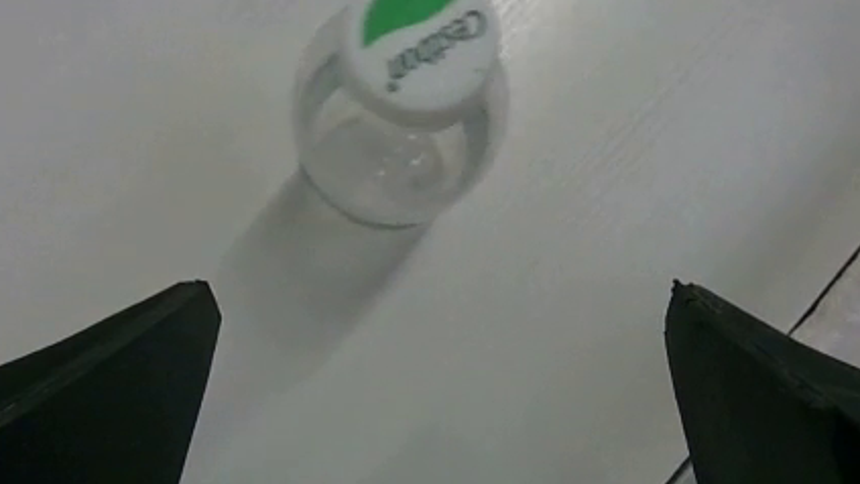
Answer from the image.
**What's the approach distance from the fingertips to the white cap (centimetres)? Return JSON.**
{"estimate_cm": 4.2}

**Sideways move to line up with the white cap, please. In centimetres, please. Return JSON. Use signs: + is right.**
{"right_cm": -0.3}

